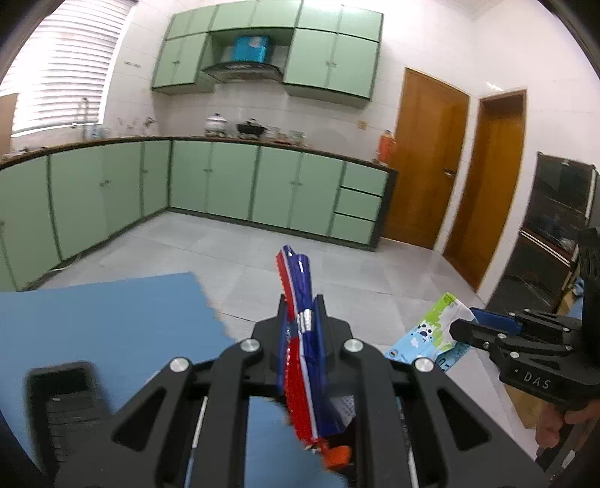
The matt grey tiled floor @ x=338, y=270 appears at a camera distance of 1671 mm.
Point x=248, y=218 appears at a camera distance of 2109 mm.
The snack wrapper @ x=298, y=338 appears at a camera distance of 104 mm.
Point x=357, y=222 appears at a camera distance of 2021 mm.
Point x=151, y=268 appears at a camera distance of 1244 mm.
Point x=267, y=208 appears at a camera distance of 2053 mm.
